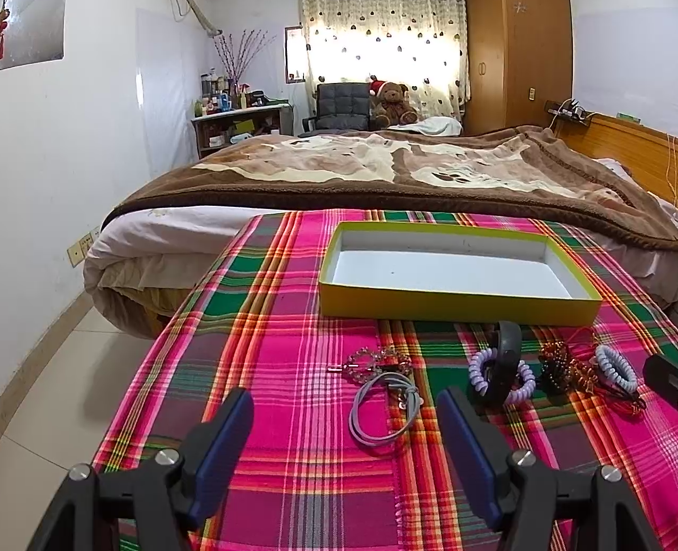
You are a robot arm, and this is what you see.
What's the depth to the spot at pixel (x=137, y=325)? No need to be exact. roughly 0.8 m
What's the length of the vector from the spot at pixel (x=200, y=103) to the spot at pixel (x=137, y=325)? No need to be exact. roughly 2.1 m
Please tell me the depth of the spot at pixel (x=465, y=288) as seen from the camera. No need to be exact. roughly 0.3 m
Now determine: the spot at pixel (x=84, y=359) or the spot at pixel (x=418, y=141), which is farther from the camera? the spot at pixel (x=418, y=141)
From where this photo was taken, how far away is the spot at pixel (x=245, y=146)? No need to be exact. roughly 1.3 m
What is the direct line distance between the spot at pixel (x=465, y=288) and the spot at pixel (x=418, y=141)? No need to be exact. roughly 1.6 m
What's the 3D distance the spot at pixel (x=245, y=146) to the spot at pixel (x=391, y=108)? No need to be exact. roughly 1.5 m
